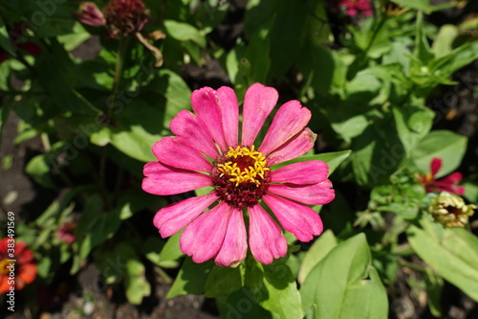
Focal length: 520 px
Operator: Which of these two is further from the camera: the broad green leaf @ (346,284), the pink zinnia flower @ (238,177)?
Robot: The broad green leaf.
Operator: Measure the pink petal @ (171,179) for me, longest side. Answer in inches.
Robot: 0.9 inches.
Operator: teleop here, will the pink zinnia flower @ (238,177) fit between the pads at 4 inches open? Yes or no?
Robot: Yes.
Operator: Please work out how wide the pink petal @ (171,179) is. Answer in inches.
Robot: 0.4 inches.
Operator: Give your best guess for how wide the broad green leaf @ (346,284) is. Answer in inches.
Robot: 1.3 inches.
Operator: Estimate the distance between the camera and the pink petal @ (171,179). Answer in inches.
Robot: 7.2 inches.
